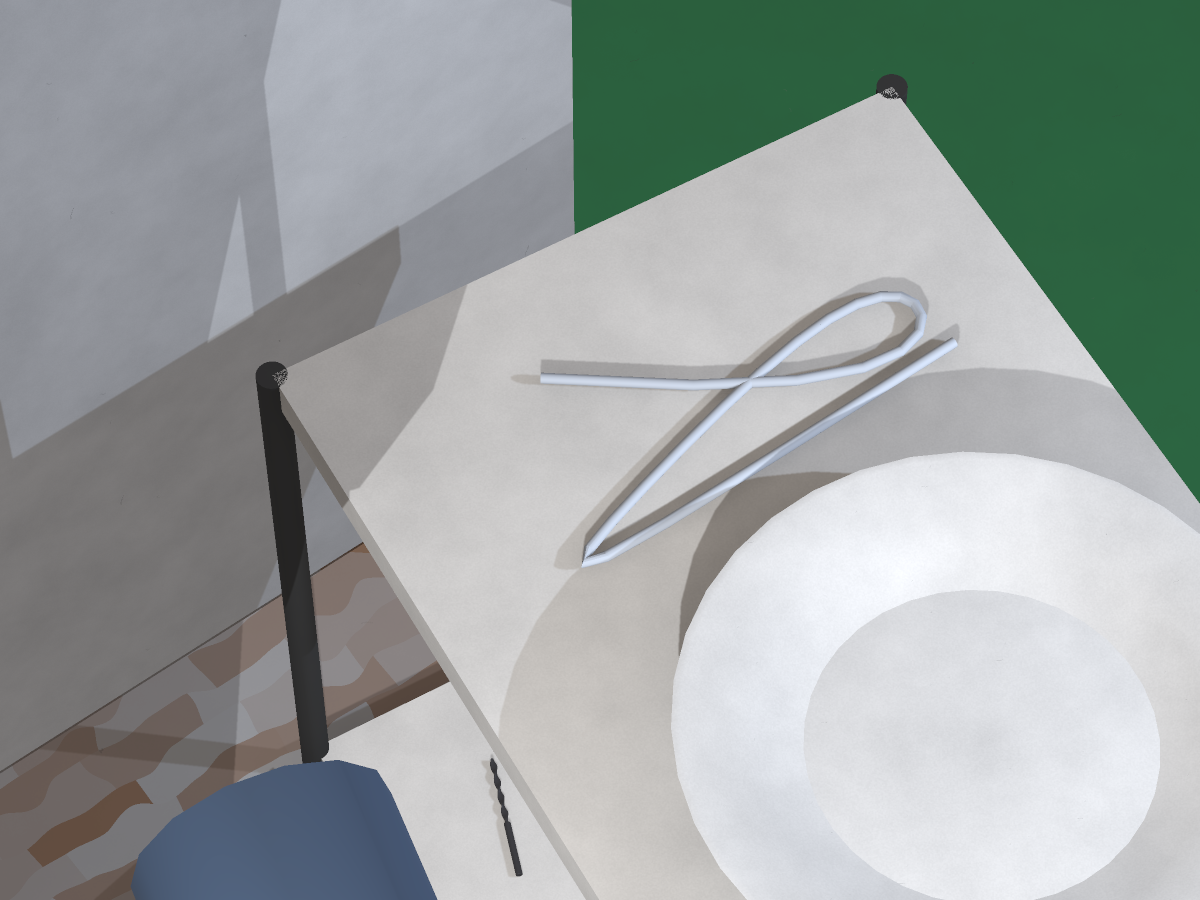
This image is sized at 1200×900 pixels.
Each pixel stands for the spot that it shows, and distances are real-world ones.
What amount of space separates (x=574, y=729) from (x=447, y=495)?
108 mm

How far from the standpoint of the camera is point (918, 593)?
1661 mm

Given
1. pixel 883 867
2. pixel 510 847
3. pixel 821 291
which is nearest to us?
pixel 883 867

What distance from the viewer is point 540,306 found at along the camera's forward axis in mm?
1732

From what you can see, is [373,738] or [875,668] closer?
[875,668]

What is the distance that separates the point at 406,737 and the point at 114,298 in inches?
15.66

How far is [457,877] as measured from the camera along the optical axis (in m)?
1.934

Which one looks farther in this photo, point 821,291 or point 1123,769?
point 821,291

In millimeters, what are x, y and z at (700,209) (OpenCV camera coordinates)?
(38, -92, 1755)

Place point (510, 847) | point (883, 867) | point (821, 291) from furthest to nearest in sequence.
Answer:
point (510, 847) → point (821, 291) → point (883, 867)

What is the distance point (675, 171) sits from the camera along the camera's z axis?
3.260m

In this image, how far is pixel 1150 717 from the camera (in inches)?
64.35

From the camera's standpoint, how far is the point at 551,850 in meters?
1.940

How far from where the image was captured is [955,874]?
5.256 ft

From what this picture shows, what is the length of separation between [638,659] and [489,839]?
310mm

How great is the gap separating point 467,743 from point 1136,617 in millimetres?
408

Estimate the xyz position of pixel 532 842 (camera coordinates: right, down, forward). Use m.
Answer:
(-0.028, 0.165, 1.942)

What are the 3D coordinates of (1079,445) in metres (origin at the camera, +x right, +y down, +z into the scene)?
(0.177, -0.002, 1.699)

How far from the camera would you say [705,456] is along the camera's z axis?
1697 millimetres

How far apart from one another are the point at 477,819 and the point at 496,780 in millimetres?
19

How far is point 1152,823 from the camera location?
5.285 ft

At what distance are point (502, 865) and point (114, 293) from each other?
0.465 metres
